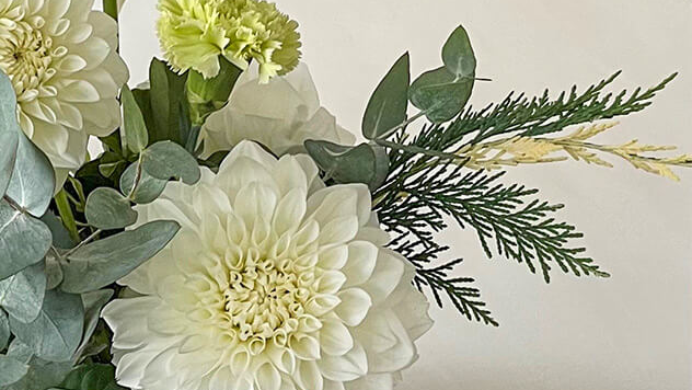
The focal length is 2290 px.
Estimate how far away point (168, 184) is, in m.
0.79
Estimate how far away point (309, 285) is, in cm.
77.0
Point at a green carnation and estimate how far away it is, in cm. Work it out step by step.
Pixel: (226, 31)
Edges: (160, 19), (301, 46)
Apparent size = √((301 − 160)² + (46 − 19)²) = 144 px
Physical size ≈ 5.3 cm
Distance = focal length × physical size ÷ apparent size = 2290 × 5.3 ÷ 144 = 84.3 cm
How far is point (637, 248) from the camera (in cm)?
132.4
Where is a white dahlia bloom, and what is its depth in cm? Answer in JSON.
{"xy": [265, 313], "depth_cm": 76.8}
